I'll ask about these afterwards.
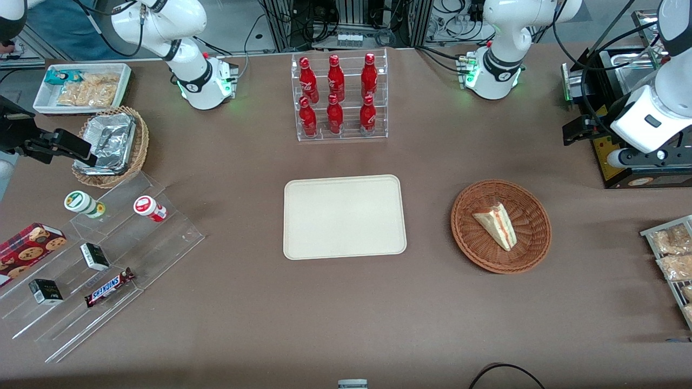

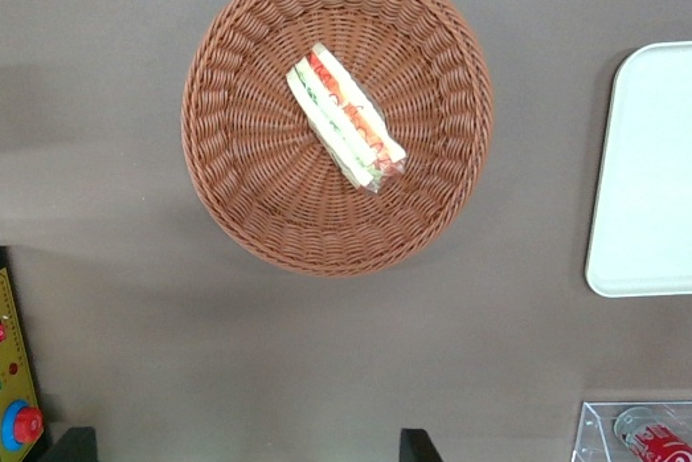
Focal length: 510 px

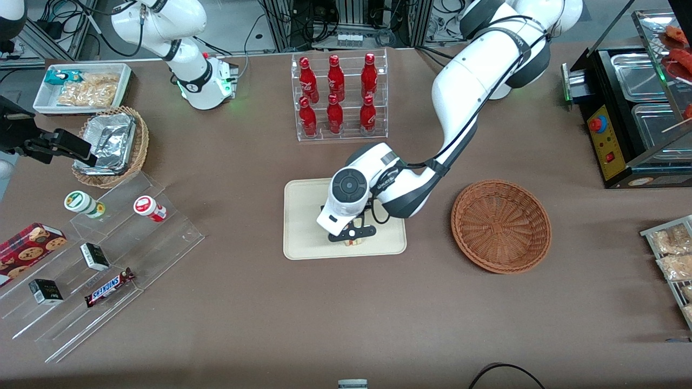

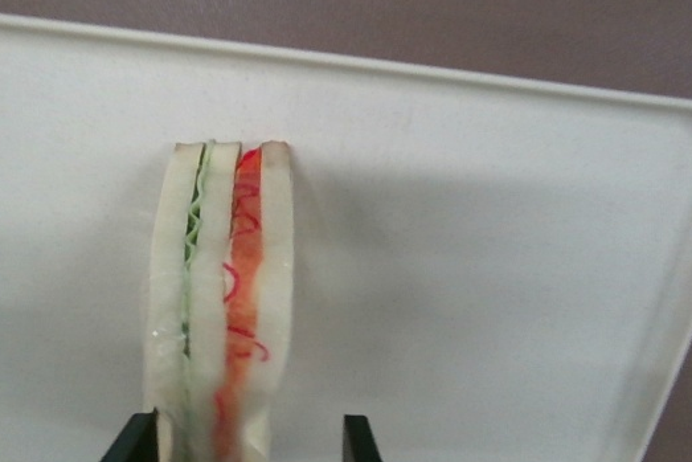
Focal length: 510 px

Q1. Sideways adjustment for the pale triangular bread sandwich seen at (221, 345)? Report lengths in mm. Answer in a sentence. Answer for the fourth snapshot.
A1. Relative to the jaws, the side-to-side position of the pale triangular bread sandwich seen at (221, 345) is 7 mm left.

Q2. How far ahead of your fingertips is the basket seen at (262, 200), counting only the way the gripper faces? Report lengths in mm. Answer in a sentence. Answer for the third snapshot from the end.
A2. The approach depth from the fingertips to the basket seen at (262, 200) is about 407 mm.

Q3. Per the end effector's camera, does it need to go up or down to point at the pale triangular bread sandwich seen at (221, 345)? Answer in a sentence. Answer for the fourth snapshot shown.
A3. In the wrist camera image, pointing straight at the pale triangular bread sandwich seen at (221, 345) requires the gripper to move up.

